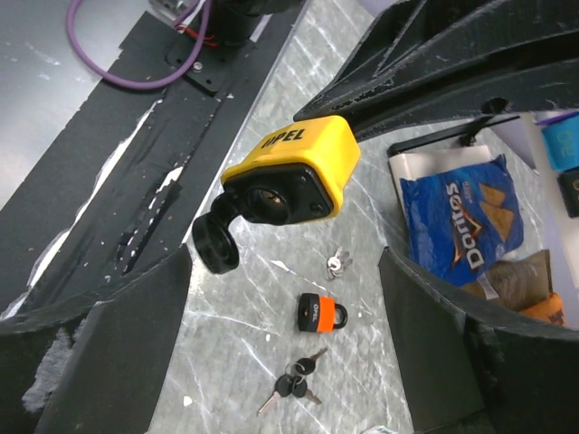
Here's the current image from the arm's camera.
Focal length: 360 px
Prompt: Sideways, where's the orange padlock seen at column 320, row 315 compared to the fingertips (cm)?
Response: right by 3.4

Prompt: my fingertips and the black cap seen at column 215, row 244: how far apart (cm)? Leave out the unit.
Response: 3.8

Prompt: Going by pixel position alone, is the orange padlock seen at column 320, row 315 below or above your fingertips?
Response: below

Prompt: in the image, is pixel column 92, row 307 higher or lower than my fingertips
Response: lower

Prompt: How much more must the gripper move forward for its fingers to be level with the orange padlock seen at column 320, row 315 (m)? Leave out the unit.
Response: 0.102

